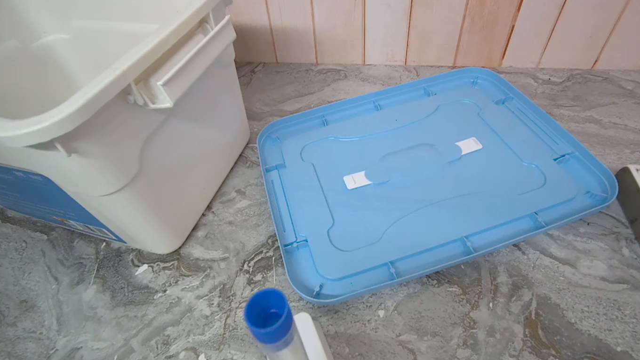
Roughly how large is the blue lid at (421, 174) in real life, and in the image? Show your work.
Physical span ≈ 34.1 cm
Edge pixels: (274, 222), (563, 129)
Apparent span = √((563 - 274)² + (222 - 129)²) = 304 px
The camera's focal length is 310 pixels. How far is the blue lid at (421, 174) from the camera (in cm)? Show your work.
Distance from the camera = focal length · physical span / apparent span = 310 · 34.1 / 304 = 34.8 cm
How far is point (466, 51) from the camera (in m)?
0.463
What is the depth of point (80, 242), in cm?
34.5
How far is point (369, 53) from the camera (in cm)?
49.2
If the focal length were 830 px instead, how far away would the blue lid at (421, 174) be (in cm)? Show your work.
Distance from the camera = focal length · physical span / apparent span = 830 · 34.1 / 304 = 93.1 cm
